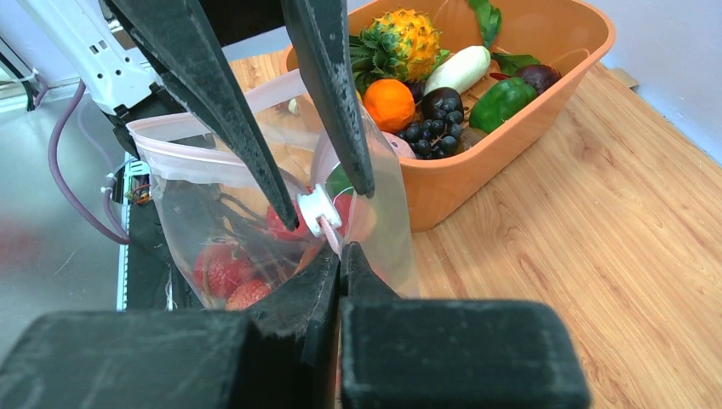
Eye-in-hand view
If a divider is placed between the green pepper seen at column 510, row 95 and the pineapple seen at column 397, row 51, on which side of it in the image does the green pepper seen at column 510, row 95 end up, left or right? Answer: right
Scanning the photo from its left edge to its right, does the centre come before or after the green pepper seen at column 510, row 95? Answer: before
